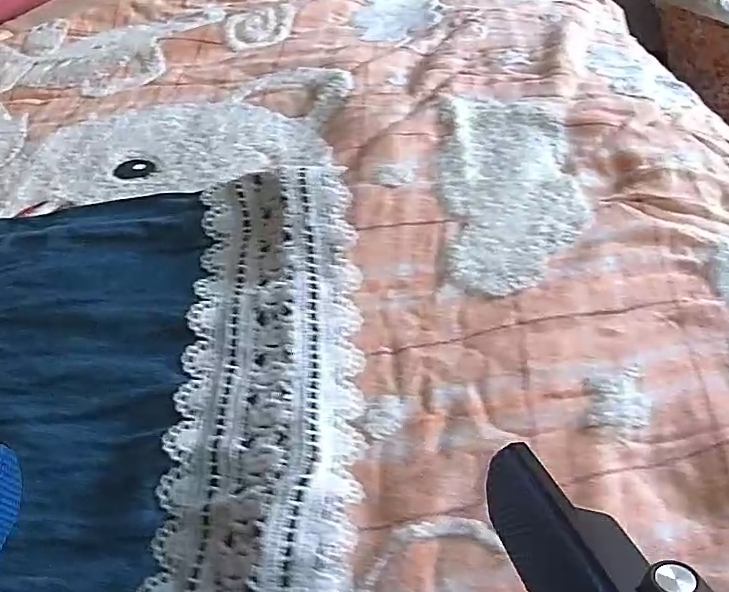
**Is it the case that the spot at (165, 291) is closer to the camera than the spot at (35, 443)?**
Nope.

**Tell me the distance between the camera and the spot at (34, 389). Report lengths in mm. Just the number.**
228

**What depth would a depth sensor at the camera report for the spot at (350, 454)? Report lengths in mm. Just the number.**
203

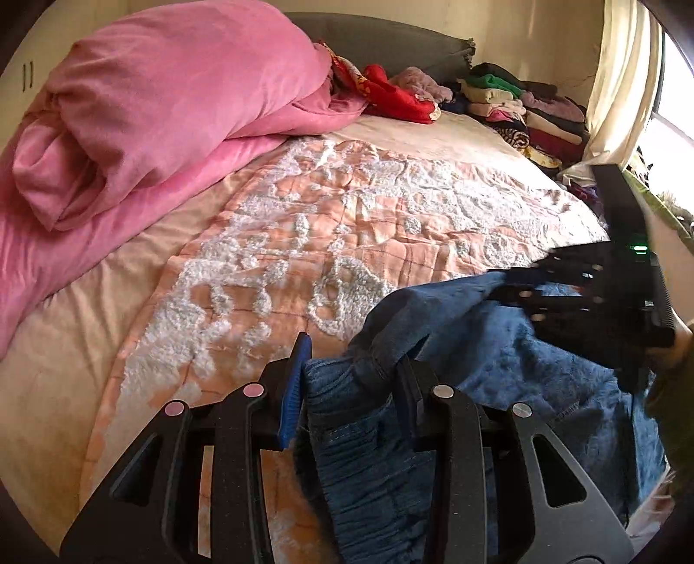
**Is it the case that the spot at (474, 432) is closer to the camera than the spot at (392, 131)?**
Yep.

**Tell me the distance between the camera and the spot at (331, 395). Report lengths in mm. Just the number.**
114

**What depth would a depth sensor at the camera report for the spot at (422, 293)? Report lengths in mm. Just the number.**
153

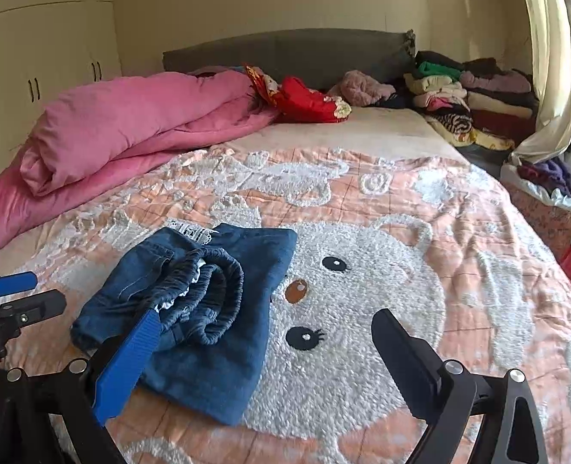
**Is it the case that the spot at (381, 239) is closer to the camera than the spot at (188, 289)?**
Nope.

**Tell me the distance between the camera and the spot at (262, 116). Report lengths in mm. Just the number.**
992

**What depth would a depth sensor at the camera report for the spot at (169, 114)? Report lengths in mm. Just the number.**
631

